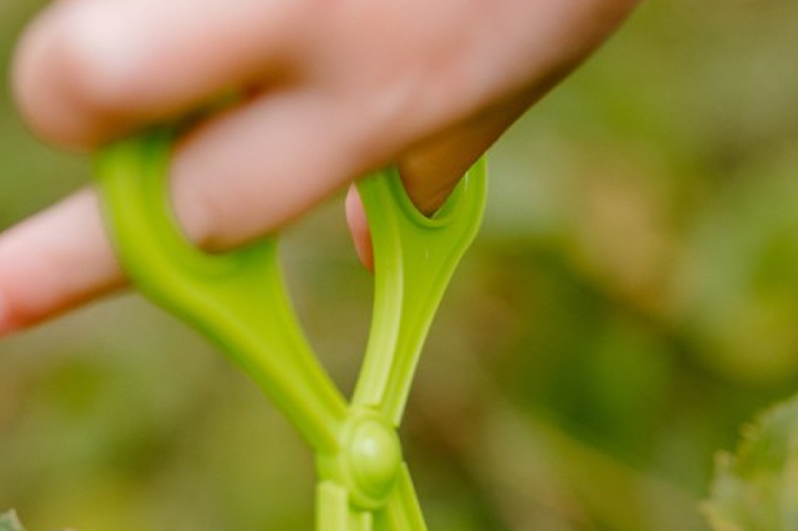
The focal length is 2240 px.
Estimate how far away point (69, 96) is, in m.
0.268
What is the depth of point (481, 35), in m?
0.301
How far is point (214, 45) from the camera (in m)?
0.274
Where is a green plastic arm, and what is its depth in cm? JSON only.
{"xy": [216, 288], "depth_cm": 28.4}
